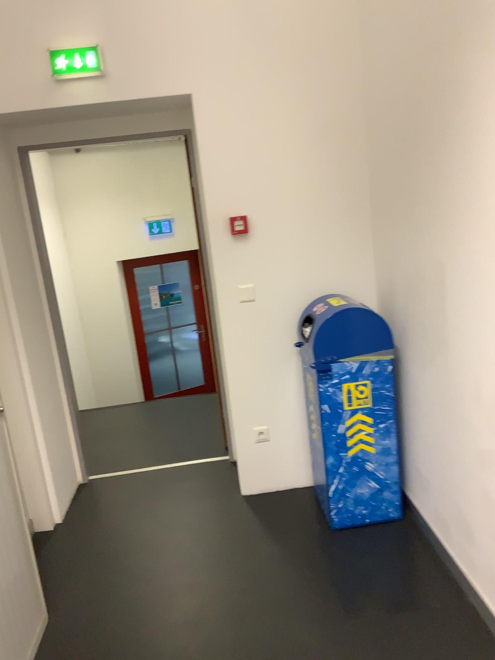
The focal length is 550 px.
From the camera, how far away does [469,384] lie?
6.35 feet

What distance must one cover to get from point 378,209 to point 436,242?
0.67 meters

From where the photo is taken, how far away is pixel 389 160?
2492mm

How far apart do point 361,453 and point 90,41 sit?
228 centimetres

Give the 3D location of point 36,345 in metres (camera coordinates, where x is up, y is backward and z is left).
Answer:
(-0.12, -2.90, 1.11)

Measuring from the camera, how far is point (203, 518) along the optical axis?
287 cm

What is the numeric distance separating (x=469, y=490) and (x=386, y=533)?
28.4 inches

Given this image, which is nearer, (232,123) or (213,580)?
(213,580)

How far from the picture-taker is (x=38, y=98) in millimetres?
2566

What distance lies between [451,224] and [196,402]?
314 cm

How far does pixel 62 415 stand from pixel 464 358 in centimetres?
226

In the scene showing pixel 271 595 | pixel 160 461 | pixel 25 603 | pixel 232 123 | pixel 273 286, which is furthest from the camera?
pixel 160 461

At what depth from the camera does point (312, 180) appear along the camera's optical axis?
2727 millimetres

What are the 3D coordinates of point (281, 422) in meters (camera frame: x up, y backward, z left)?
(-0.54, -2.98, -0.19)

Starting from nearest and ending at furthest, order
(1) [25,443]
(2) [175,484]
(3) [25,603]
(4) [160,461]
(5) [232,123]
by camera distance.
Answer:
(3) [25,603], (1) [25,443], (5) [232,123], (2) [175,484], (4) [160,461]

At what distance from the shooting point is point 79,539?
2.79m

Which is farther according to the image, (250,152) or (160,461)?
(160,461)

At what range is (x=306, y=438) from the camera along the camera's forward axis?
3.04 meters

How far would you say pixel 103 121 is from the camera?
288 centimetres

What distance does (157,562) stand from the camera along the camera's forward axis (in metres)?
2.55

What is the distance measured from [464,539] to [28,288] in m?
2.36

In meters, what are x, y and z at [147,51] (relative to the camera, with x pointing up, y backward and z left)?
(1.26, -2.54, 0.46)

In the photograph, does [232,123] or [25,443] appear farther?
[232,123]
